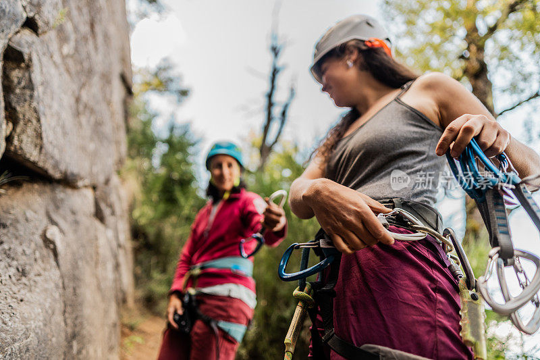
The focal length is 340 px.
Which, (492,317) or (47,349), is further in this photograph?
(492,317)

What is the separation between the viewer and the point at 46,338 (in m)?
2.16

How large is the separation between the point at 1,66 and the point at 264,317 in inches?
150

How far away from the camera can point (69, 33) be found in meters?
3.20

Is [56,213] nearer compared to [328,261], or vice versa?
[328,261]

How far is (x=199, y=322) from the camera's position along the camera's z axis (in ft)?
7.89

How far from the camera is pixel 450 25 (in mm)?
7879

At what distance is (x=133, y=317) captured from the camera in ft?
17.6

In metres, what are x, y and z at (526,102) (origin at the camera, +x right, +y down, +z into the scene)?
(5.28, -1.59, 7.04)

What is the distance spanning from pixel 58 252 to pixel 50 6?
6.17ft

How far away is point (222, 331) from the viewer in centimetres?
234

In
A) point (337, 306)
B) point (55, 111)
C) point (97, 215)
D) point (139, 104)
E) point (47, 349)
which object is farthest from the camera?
point (139, 104)

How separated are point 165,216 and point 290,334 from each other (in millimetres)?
6516

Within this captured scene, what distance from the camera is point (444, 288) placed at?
91 centimetres

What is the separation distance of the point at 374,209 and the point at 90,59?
3990 mm

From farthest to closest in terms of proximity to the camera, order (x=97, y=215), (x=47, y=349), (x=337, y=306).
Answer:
(x=97, y=215), (x=47, y=349), (x=337, y=306)

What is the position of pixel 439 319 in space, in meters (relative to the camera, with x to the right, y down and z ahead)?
(0.43, 0.35, 0.87)

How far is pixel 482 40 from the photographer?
7262mm

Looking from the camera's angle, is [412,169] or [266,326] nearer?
[412,169]

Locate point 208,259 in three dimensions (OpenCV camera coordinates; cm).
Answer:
(-47, 60, 262)

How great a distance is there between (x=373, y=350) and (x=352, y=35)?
1.15 metres

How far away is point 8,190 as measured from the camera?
2332 mm

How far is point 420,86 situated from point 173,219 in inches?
258
